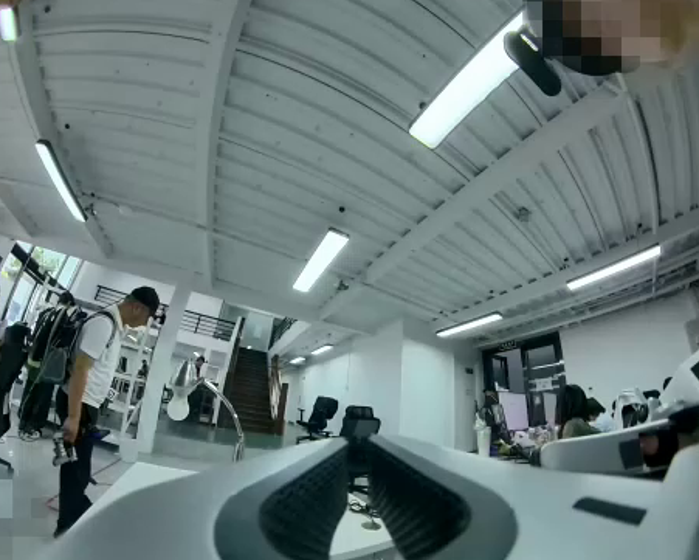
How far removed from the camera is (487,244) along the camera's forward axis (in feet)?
8.40

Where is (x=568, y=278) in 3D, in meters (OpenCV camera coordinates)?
(2.971, -0.143, 2.507)

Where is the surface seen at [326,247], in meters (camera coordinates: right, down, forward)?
(-0.225, -0.318, 2.293)

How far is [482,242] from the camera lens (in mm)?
2558

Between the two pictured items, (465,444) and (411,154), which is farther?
(465,444)

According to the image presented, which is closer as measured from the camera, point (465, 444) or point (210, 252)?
point (210, 252)

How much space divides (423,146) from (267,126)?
125.5cm

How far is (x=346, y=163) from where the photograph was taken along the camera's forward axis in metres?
2.02

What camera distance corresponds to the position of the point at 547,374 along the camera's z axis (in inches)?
144.41

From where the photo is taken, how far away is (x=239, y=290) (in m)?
4.10

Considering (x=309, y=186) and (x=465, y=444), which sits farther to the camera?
(x=465, y=444)

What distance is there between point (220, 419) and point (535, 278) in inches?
268.54

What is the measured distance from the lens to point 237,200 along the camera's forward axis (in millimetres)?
2446

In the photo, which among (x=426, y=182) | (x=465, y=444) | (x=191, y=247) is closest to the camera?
(x=426, y=182)

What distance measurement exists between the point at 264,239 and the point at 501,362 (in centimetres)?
555.3

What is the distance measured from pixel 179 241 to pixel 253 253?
1.16 m

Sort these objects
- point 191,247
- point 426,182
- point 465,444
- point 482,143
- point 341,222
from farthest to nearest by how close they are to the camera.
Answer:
point 465,444 → point 191,247 → point 341,222 → point 426,182 → point 482,143

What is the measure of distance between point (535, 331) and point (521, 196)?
334.6cm

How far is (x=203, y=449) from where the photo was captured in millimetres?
2876

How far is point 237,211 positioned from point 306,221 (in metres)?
0.80

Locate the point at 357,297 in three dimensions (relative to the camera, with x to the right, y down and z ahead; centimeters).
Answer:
(13.1, 28.9, 401.1)

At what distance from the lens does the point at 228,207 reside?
253.1 centimetres

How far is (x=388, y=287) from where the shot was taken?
364.1 centimetres
